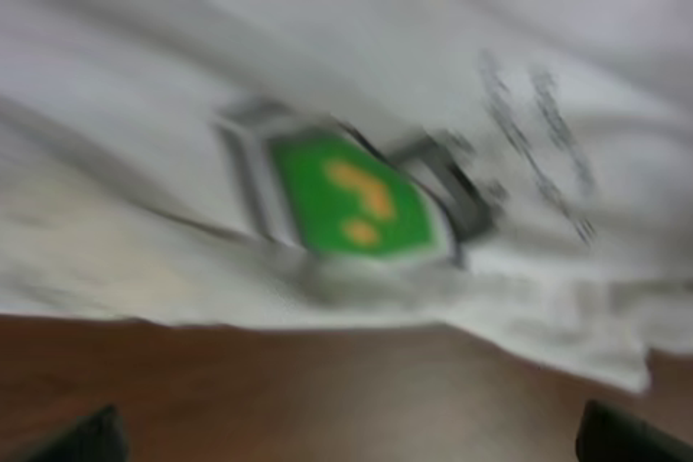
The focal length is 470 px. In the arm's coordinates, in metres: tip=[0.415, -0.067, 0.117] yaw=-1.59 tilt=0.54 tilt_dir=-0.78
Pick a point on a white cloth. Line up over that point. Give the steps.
White cloth: at (31, 237)
Where the gripper would land: (246, 313)
Error right in the picture ≈ -0.083 m
Error up in the picture ≈ 0.034 m
Picture right, in the arm's axes = (cos(yaw), sin(yaw)) = (cos(-1.59), sin(-1.59)) = (-0.019, -1.000)
Picture up, in the arm's axes = (-sin(yaw), cos(yaw)) = (1.000, -0.019)
Move = error right × picture right + error up × picture up = -0.083 × (-0.019, -1.000) + 0.034 × (1.000, -0.019) = (0.036, 0.082) m
Target = tip + move = (0.415, -0.067) + (0.036, 0.082) = (0.451, 0.015) m
Distance to move = √(0.036² + 0.082²) = 0.090 m
Lined up before moving (within 0.02 m)? 0.090 ≥ 0.02, so no
